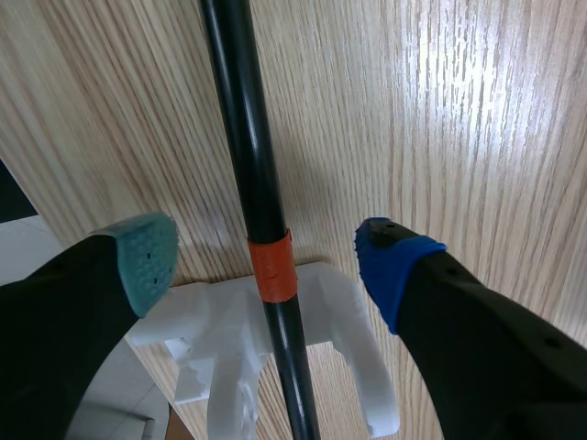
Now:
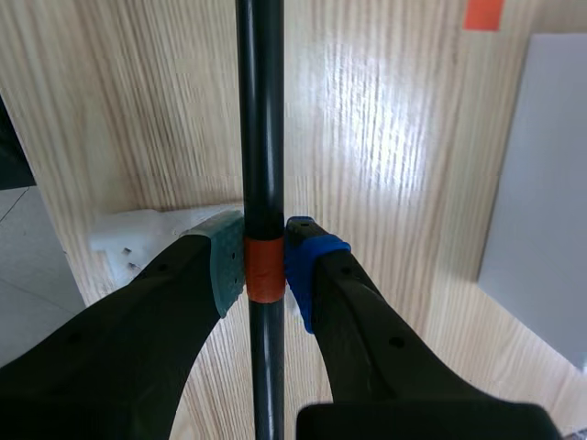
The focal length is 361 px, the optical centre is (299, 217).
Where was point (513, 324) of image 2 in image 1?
out of view
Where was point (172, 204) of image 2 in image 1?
[222, 274]
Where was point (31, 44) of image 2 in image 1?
[35, 124]
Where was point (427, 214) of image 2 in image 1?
[548, 255]
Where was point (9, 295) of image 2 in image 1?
hidden
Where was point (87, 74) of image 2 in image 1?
[101, 147]
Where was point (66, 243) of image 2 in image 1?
hidden
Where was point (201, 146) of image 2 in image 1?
hidden
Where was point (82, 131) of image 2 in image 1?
[108, 208]
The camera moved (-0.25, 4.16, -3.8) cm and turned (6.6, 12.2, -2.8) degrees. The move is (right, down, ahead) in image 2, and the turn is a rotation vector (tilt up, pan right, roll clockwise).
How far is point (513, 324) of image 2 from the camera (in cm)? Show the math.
Same point in image 1: out of view, so can't triangulate
Depth ≈ 27.9 cm
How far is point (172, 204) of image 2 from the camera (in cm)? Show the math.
Same point in image 1: (222, 274)
Lens distortion: small
With the camera's turn undone = (222, 274) rotated by (-6.6, -12.2, 2.8) degrees = (129, 317)
Parallax in y = 317 − 204 = 113 px
Pixels from centre = 317 − 217 = 100 px
Depth = (focal length × move down − pixels from centre × move ahead) / parallax = (361 × 4.16 − 100 × (-3.8)) / 113 = (1501.76 − (-380)) / 113 = 1881.76 / 113 = 16.7 cm
